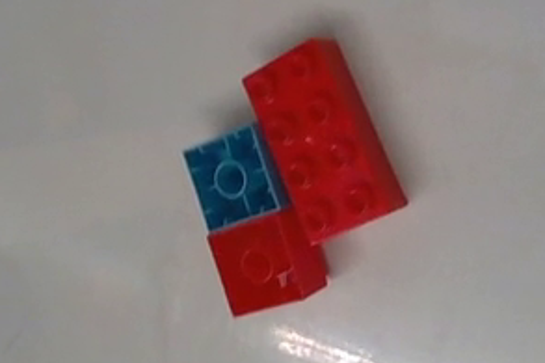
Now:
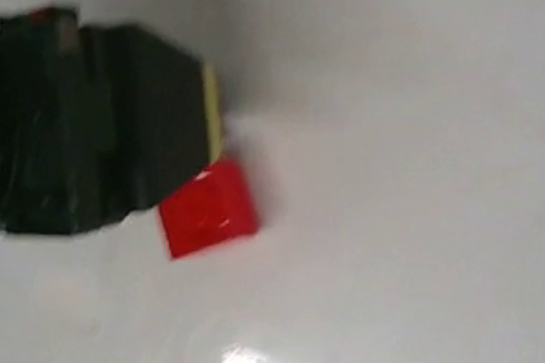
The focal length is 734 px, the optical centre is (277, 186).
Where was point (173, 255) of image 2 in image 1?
[236, 313]
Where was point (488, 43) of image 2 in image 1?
out of view
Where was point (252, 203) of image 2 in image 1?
[318, 251]
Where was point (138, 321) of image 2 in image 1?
out of view
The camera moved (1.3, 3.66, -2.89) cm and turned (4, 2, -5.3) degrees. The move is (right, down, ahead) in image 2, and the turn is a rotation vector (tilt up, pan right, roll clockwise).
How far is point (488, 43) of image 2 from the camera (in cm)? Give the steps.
Same point in image 1: out of view, so can't triangulate
Depth ~ 25.6 cm
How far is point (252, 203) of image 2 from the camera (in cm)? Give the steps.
Same point in image 1: (318, 251)
Lens distortion: small
With the camera's turn undone = (318, 251) rotated by (-4, -2, 5.3) degrees = (284, 305)
Parallax in y = 305 - 203 = 102 px
Pixels from centre = 305 - 186 = 119 px
Depth = (focal length * move down - pixels from centre * move ahead) / parallax = (734 * 3.66 - 119 * (-2.89)) / 102 = (2686.44 - (-343.91)) / 102 = 3030.35 / 102 = 29.7 cm
